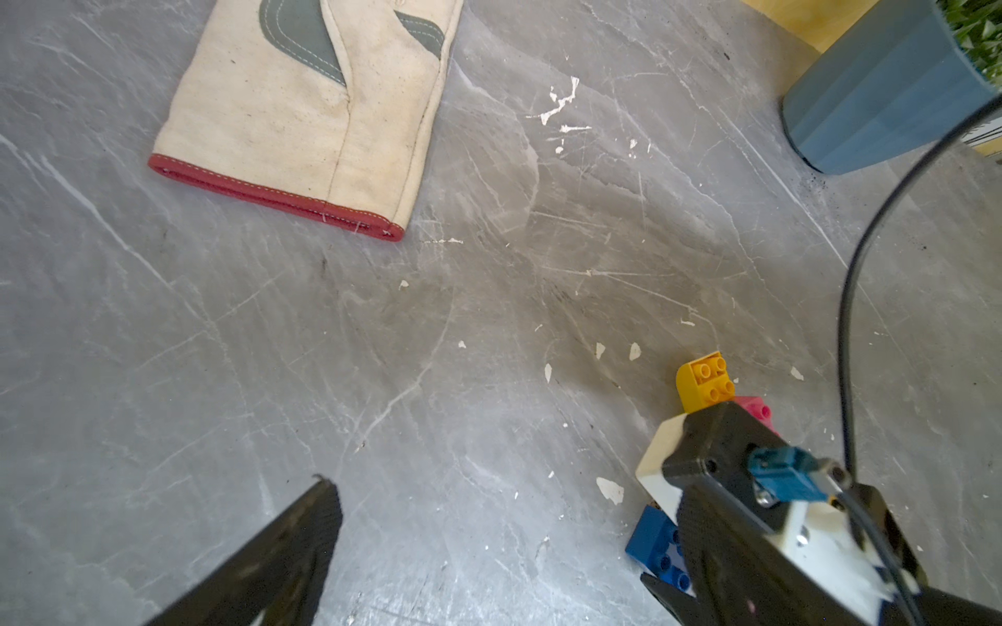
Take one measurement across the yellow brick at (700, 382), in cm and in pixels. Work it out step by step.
True size: about 3.7 cm
Edges: (677, 390), (728, 375)
Size in the image = sqrt((728 - 677)^2 + (390 - 375)^2) = 53 px
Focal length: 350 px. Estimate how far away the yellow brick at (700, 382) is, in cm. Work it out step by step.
Distance = focal length * true size / size in the image = 350 * 3.7 / 53 = 24.4 cm
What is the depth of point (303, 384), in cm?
18.6
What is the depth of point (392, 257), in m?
0.215
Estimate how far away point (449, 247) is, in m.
0.229
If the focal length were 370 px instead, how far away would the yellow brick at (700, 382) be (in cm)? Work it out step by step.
Distance = focal length * true size / size in the image = 370 * 3.7 / 53 = 25.8 cm
